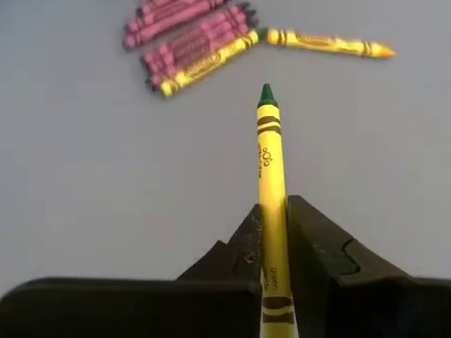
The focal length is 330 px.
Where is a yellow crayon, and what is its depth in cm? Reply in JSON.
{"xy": [323, 43], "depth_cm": 22.9}
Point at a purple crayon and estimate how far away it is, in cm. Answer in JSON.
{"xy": [213, 20], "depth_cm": 22.9}
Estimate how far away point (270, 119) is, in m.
0.111
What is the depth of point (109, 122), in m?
0.203
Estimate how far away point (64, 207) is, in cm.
18.3
